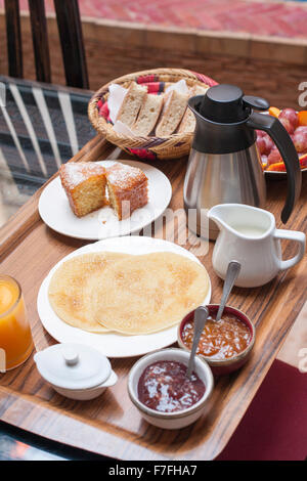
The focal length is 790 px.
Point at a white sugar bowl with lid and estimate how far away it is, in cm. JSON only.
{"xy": [76, 370], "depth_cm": 101.0}
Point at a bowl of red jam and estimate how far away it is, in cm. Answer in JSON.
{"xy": [170, 388], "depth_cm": 98.2}
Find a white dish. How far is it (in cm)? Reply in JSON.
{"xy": [113, 339], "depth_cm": 108.2}
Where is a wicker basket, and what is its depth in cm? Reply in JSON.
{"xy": [145, 142], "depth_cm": 130.8}
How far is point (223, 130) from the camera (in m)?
1.124
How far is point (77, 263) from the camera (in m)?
1.184
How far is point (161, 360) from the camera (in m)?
1.013
